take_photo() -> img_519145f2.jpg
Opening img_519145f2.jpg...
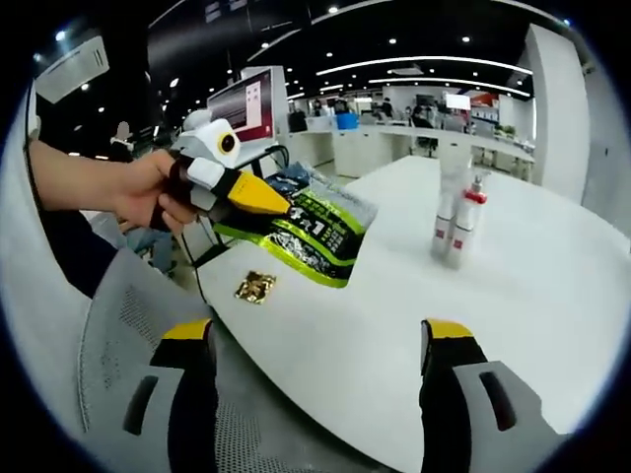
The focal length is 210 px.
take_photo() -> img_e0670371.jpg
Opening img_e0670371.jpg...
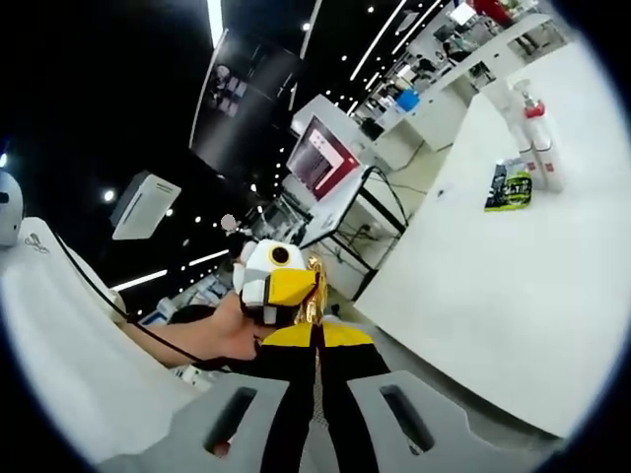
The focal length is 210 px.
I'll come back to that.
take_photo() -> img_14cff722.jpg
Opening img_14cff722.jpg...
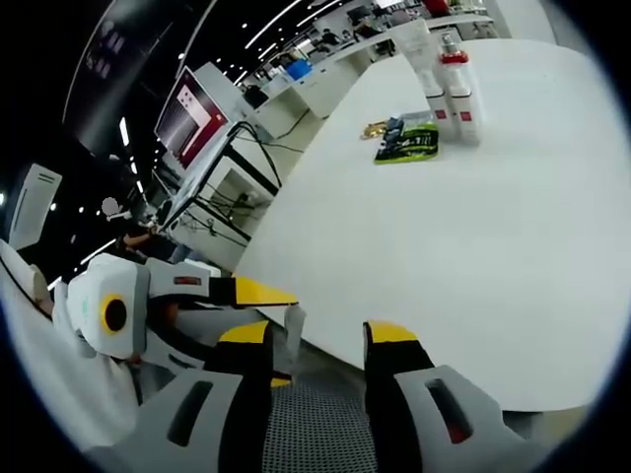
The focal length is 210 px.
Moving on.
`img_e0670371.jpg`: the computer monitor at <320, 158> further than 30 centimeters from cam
yes
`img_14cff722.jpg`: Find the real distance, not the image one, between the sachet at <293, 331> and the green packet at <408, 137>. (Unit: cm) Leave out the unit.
34.4
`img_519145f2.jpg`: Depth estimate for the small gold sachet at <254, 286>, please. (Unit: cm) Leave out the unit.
34.5
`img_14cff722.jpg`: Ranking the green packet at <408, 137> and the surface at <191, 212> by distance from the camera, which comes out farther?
surface at <191, 212>
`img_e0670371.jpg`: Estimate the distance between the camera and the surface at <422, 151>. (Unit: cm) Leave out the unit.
328.3
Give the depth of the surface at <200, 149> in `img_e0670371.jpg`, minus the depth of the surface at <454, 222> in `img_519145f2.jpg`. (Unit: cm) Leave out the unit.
49.7
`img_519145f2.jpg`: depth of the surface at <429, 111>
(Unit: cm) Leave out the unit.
384.8
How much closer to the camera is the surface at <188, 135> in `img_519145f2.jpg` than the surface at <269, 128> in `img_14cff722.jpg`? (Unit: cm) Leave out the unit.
327.0
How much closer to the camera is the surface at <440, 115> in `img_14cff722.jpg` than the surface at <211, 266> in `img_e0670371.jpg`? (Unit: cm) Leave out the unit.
464.3
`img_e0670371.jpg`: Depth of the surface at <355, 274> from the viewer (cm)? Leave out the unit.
194.2
